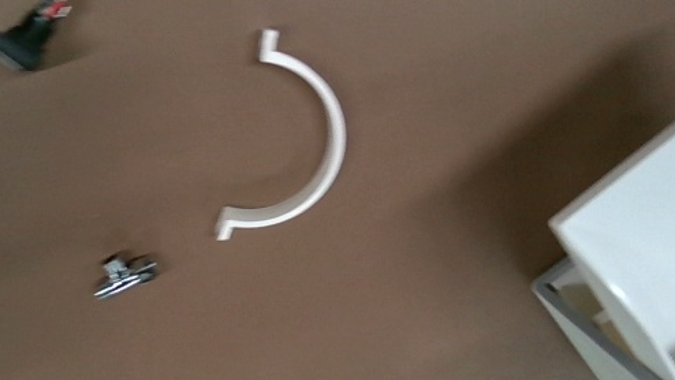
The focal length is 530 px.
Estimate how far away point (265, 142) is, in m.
0.489
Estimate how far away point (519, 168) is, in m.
0.537
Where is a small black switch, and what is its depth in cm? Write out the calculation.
Location: (33, 36)
Edge pixels: (2, 62), (71, 6)
Size in pixels = √((71 - 2)² + (62 - 6)²) = 89 px
Real size ≈ 6.8 cm
Distance = focal length · real size / size in pixels = 530 · 6.8 / 89 = 40.5 cm
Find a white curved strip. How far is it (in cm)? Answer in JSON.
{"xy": [336, 140], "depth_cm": 48.4}
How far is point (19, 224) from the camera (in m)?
0.489
